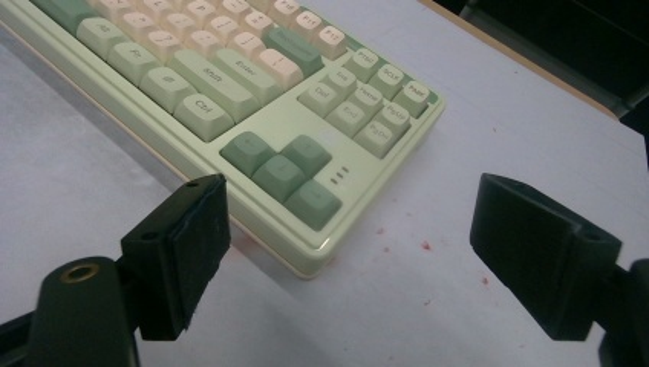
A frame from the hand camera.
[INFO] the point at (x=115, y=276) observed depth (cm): 6
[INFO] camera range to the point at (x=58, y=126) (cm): 16
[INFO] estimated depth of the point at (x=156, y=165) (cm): 16
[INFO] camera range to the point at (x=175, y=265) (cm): 7
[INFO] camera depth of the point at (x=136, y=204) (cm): 15
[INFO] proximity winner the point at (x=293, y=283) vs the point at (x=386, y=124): point at (x=293, y=283)
